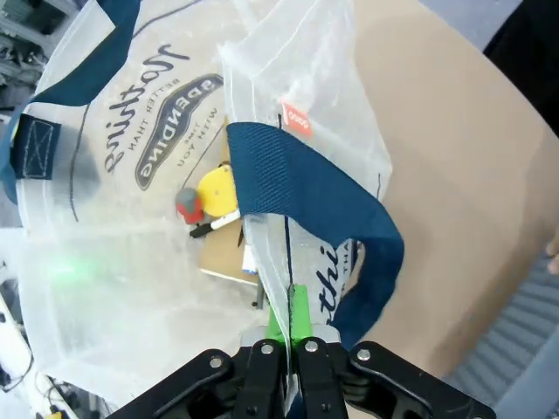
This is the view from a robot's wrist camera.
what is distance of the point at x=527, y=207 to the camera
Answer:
11.5 in
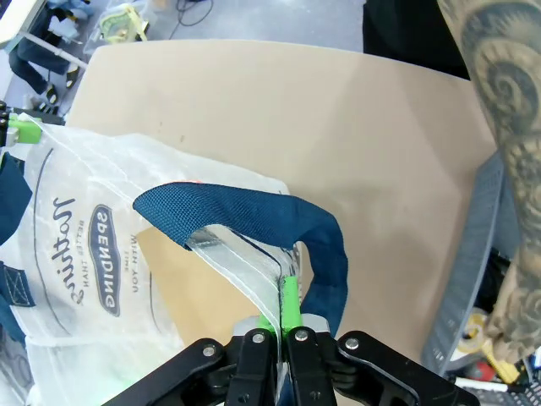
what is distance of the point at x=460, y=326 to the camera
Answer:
7.7 in
